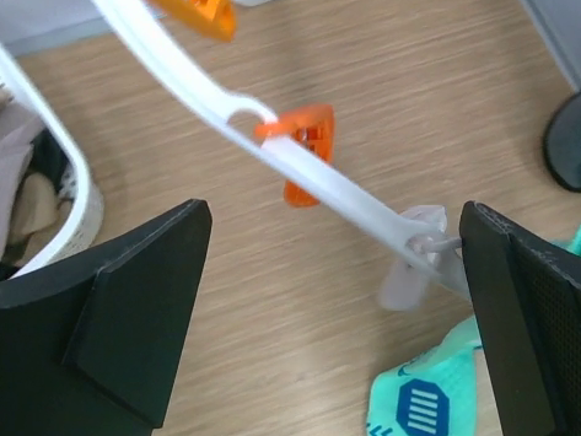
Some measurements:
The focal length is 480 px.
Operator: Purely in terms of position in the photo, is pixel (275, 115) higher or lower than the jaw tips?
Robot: higher
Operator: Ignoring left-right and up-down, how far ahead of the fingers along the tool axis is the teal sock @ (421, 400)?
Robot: 0.023 m
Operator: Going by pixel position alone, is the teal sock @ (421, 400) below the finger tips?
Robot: yes
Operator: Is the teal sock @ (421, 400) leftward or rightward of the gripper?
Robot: right
